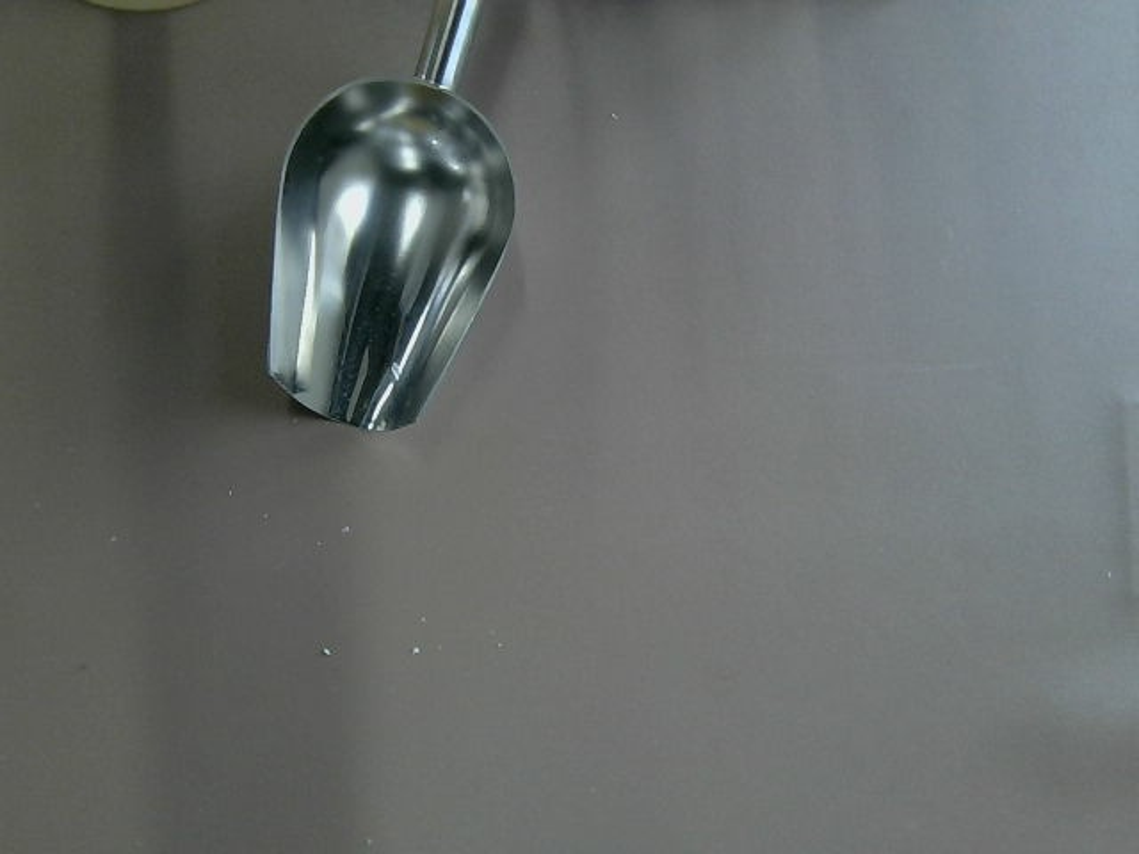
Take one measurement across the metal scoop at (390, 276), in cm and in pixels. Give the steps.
True size: about 14.4 cm
Edges: (381, 428), (402, 80)
Size in the image = sqrt((402 - 381)^2 + (428 - 80)^2) = 349 px
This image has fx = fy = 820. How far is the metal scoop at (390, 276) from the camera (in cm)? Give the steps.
Depth = focal length * true size / size in the image = 820 * 14.4 / 349 = 33.8 cm
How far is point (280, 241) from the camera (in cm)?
34.4
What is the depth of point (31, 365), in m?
0.37
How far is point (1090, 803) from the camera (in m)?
0.40
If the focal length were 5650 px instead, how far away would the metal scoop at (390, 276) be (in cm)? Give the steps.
Depth = focal length * true size / size in the image = 5650 * 14.4 / 349 = 233.1 cm
